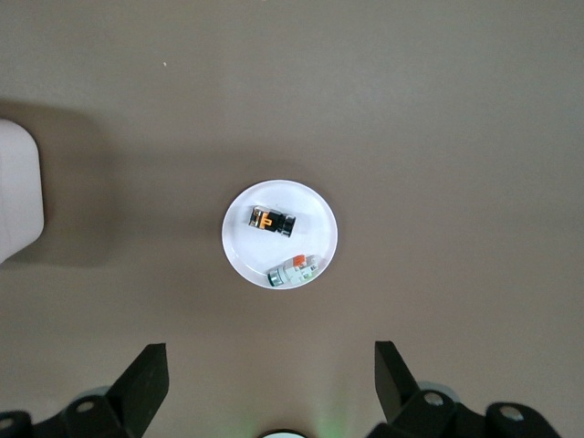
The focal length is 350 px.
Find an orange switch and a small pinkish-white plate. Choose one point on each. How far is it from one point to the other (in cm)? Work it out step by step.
Orange switch: pixel (274, 222), depth ≈ 53.5 cm
Small pinkish-white plate: pixel (318, 240), depth ≈ 57.4 cm
Gap in the image plane ≈ 7.6 cm
Depth gap = 57.4 − 53.5 = 3.9 cm
Distance = √(gap in the image plane² + depth gap²) = √(7.6² + 3.9²) = 8.5 cm
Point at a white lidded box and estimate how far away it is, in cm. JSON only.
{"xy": [18, 192], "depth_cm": 48.2}
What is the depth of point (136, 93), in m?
0.516
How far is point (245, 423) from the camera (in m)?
0.688
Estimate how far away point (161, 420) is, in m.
0.685
